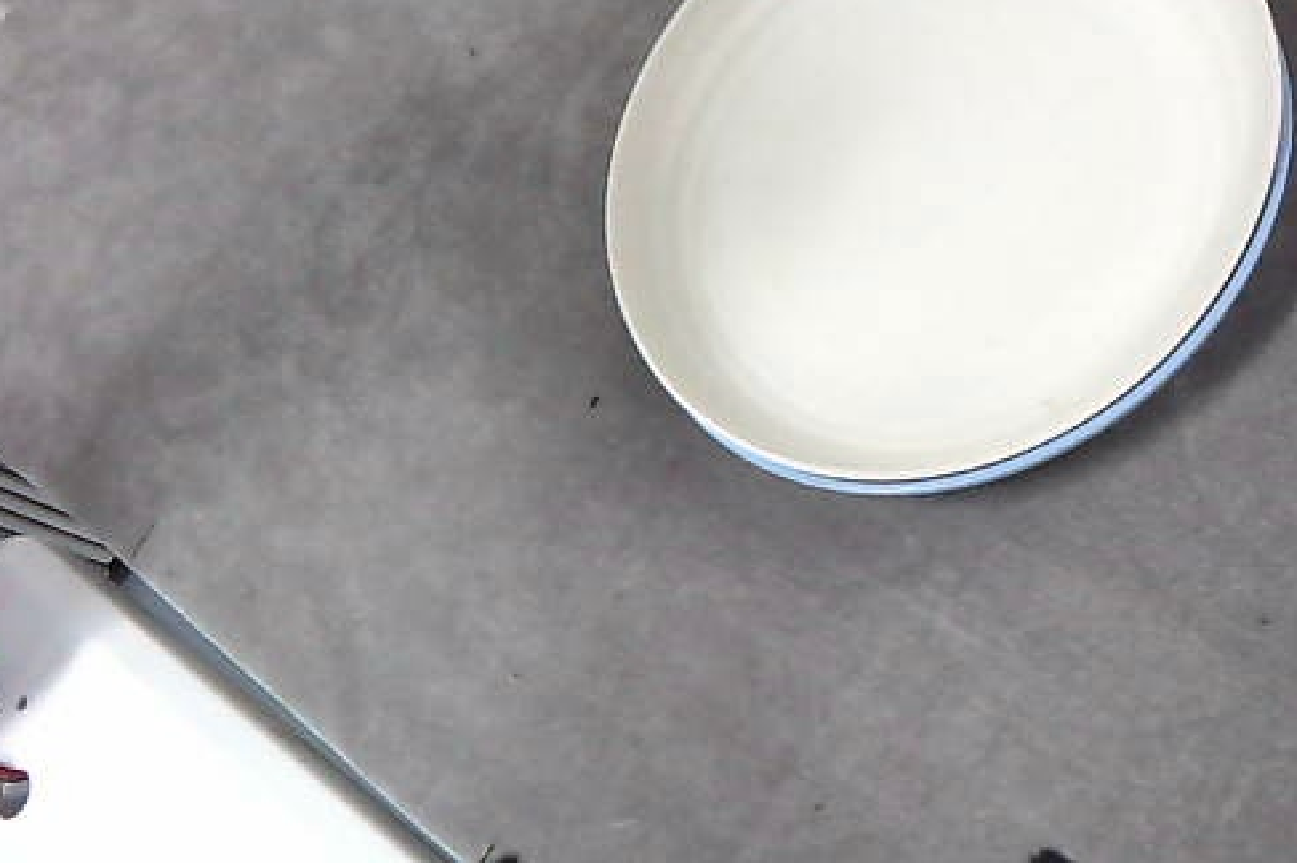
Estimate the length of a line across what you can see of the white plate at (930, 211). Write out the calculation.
Physical span ≈ 20.0 cm
Edge pixels: (608, 230), (1266, 230)
Span in the image = 1266 - 608 = 658 px
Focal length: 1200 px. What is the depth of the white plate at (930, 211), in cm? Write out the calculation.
Depth = focal length * physical span / span in the image = 1200 * 20.0 / 658 = 36.5 cm
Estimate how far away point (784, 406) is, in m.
0.374
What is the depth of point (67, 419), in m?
0.532
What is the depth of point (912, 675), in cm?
34.6
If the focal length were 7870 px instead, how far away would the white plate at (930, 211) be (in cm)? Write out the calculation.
Depth = focal length * physical span / span in the image = 7870 * 20.0 / 658 = 239.2 cm
